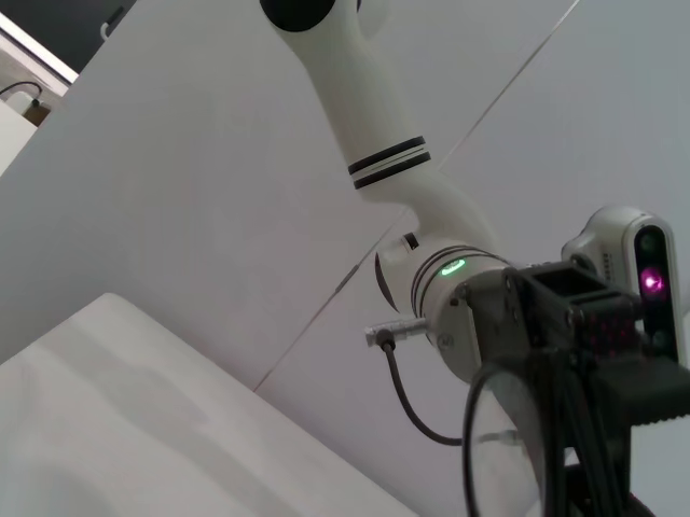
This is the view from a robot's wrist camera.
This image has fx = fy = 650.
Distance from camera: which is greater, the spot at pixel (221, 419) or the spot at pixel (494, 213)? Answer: spot at pixel (494, 213)
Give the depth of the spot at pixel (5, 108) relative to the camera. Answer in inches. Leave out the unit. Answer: 39.7
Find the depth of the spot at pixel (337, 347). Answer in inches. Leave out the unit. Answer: 30.1
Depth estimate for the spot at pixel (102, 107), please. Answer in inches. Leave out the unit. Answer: 27.6
